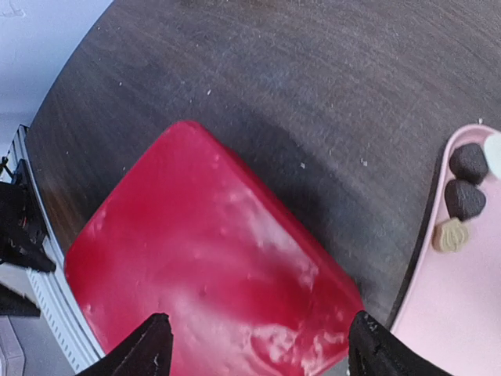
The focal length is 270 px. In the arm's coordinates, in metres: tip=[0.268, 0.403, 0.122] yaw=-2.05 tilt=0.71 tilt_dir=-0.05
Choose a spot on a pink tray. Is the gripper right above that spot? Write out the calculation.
Pink tray: at (448, 320)
Going straight down, the gripper lands at: (284, 306)
Error right in the picture ~ 0.113 m
Error up in the picture ~ -0.036 m
Picture right, in the arm's axes = (cos(yaw), sin(yaw)) = (cos(-2.05), sin(-2.05)) = (-0.461, -0.887)
Picture up, in the arm's axes = (-sin(yaw), cos(yaw)) = (0.887, -0.461)
Move = error right * picture right + error up * picture up = 0.113 * (-0.461, -0.887) + (-0.036) * (0.887, -0.461) = (-0.084, -0.084) m
Target = tip + move = (0.268, 0.403) + (-0.084, -0.084) = (0.184, 0.319) m
Length of the move = sqrt((-0.084)**2 + (-0.084)**2) = 0.119 m
Lined up (within 0.02 m)? 0.119 >= 0.02, so no
